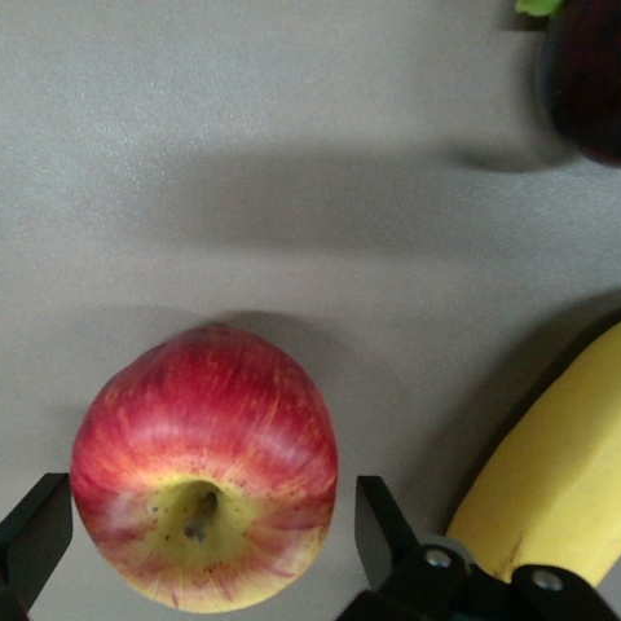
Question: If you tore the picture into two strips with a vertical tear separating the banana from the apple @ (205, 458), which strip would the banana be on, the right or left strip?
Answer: right

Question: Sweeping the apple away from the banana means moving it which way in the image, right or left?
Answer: left

